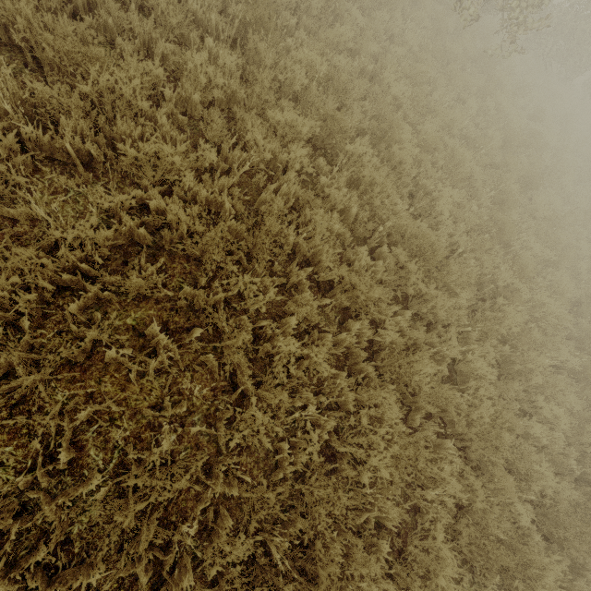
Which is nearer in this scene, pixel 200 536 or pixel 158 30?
pixel 200 536

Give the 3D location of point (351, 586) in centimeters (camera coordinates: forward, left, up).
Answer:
(300, -57, -295)

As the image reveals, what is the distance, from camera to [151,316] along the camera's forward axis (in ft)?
9.99

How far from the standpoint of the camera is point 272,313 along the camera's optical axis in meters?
3.71

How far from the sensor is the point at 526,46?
44.9 feet

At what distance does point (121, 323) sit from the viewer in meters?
2.89

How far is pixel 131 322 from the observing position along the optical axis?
2.94 meters

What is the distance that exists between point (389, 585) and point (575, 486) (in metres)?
4.56

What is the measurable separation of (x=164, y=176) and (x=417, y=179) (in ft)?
15.5

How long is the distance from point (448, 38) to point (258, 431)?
43.5 ft

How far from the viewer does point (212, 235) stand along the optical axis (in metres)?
3.03

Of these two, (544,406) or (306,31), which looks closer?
(544,406)

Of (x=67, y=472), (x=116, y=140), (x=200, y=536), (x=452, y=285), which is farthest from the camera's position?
(x=452, y=285)

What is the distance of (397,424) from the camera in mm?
3730

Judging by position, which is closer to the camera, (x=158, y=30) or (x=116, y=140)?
(x=116, y=140)

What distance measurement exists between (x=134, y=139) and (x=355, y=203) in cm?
301

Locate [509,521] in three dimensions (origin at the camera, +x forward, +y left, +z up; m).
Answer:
(4.27, -3.09, -3.26)

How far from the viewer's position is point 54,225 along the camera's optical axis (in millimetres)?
2793

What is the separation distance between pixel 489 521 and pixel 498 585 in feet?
3.56

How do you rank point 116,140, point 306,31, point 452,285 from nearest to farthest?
point 116,140 < point 452,285 < point 306,31

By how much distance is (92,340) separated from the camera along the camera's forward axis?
2623 mm

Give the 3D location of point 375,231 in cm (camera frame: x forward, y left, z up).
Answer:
(472, -128, 102)

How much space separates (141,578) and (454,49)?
12803 millimetres
